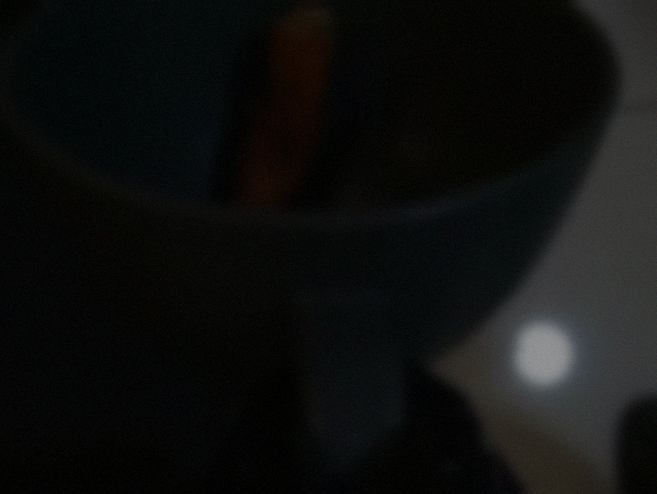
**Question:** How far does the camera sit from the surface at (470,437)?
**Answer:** 86 millimeters.

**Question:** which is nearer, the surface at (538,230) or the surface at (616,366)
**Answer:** The surface at (538,230).

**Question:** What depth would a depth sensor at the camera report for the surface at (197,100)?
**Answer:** 194 millimeters.

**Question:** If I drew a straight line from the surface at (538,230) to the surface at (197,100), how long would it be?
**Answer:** 99 millimeters.

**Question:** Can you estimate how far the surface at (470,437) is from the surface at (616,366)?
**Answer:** 617 millimeters.

